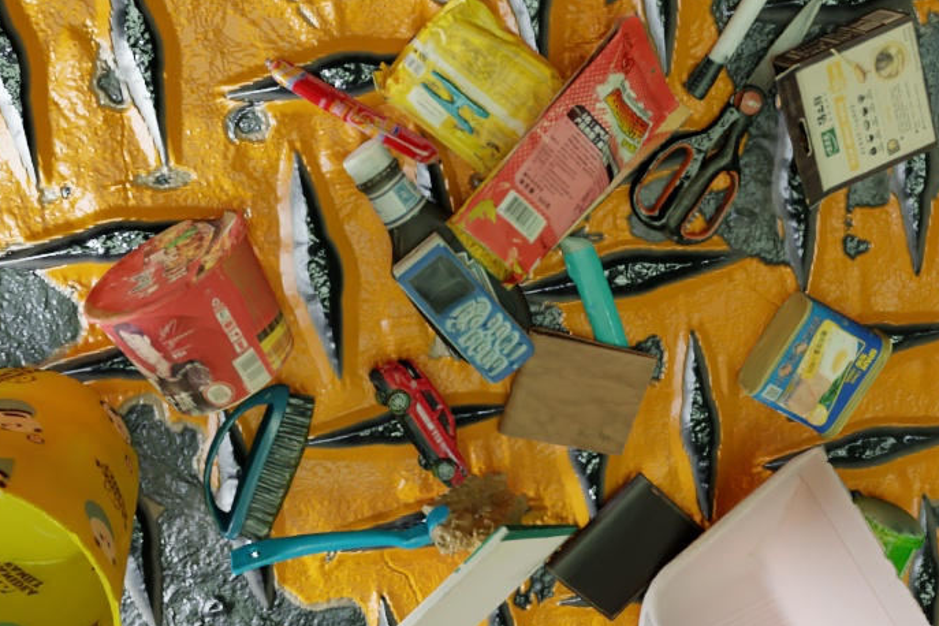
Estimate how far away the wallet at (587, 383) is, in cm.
105.8
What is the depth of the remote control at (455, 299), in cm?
97.9
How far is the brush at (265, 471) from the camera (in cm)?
103.2
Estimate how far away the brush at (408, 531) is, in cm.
103.6
